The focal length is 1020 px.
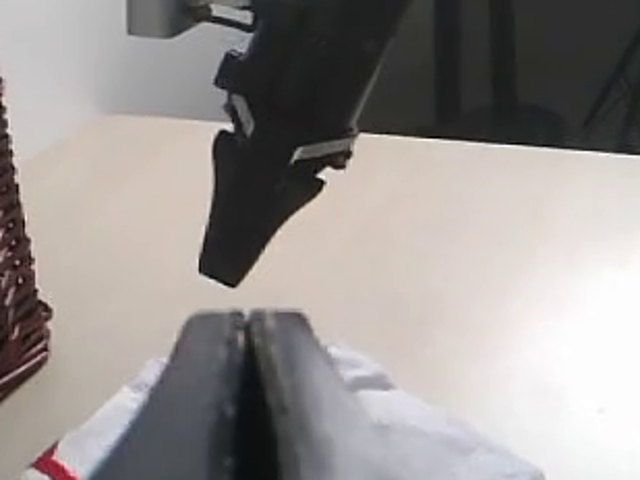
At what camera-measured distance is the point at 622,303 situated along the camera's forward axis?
0.72m

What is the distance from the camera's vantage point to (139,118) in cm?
111.0

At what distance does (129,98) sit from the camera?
1.16m

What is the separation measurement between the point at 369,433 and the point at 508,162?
2.835ft

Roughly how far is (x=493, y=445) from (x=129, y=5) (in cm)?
31.8

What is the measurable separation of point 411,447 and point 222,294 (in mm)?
238

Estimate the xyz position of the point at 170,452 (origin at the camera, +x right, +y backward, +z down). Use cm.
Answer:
(-1.2, -8.6, 1.7)

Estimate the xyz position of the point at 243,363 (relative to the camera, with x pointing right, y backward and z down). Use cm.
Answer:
(-0.8, -10.2, 1.2)

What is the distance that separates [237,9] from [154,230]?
45.7 centimetres

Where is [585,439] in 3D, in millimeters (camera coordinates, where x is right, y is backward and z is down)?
(147, -606, 109)

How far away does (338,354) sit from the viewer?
2.152 ft

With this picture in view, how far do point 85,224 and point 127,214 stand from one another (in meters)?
0.04

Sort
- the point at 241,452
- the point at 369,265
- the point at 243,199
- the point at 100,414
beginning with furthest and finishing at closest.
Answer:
the point at 369,265, the point at 100,414, the point at 243,199, the point at 241,452

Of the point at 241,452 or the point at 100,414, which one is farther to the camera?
the point at 100,414

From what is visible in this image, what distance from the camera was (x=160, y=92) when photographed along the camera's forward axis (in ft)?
4.01

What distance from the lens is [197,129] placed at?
1071 millimetres

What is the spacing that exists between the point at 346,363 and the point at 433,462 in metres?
0.09

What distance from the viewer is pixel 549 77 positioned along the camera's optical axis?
2.67 metres

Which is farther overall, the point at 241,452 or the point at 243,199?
the point at 243,199

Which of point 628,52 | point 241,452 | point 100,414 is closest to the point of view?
point 241,452

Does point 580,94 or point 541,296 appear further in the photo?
point 580,94

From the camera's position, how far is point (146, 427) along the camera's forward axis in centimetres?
9.0

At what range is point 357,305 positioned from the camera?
2.440ft
